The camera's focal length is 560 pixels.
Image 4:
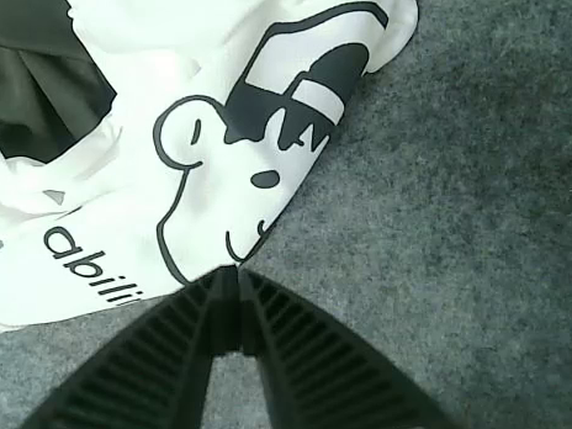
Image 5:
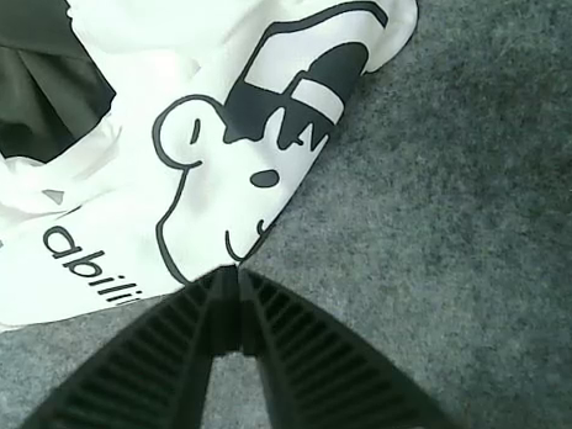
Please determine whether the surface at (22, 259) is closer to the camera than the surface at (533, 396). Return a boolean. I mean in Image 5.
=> True
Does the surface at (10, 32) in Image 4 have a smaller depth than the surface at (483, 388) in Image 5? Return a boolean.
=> True
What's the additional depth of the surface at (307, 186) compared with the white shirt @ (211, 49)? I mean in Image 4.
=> 8 cm
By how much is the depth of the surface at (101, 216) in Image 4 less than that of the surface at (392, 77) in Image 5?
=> 5 cm
